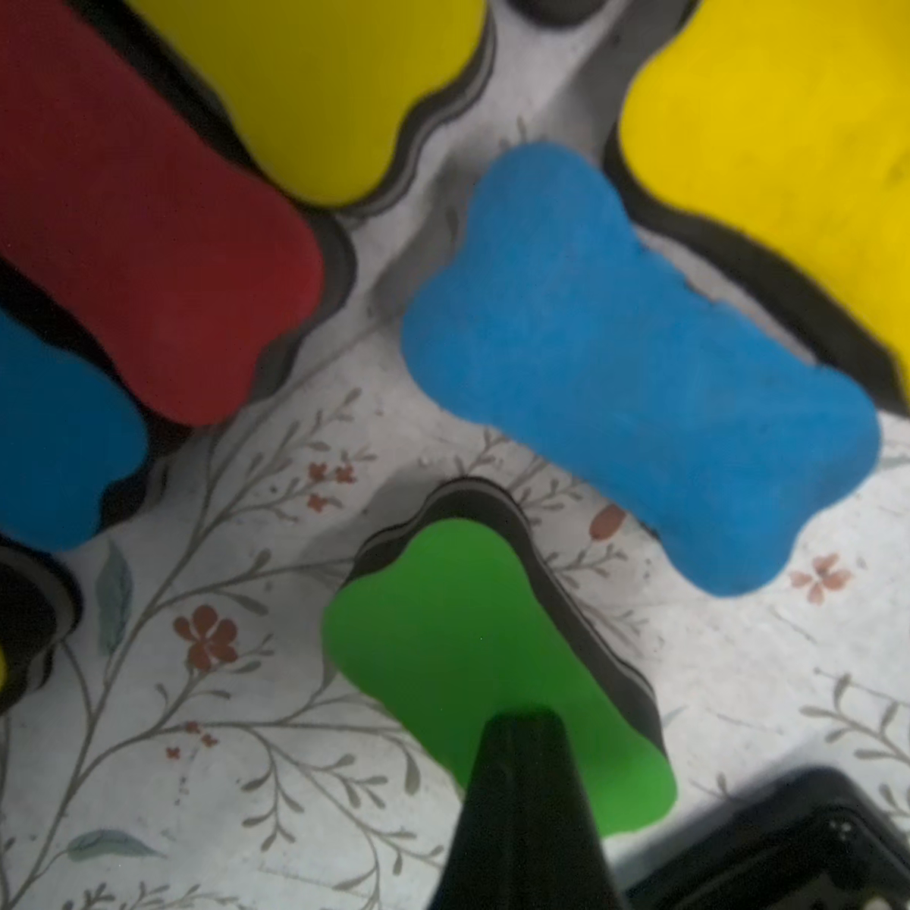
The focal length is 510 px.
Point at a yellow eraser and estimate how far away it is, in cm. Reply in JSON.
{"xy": [823, 124], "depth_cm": 6.3}
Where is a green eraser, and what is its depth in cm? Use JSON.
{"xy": [459, 633], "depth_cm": 8.6}
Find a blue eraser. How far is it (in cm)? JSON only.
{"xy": [565, 343], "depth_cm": 7.3}
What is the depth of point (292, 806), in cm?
12.6
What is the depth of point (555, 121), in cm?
8.3
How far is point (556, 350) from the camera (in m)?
0.074
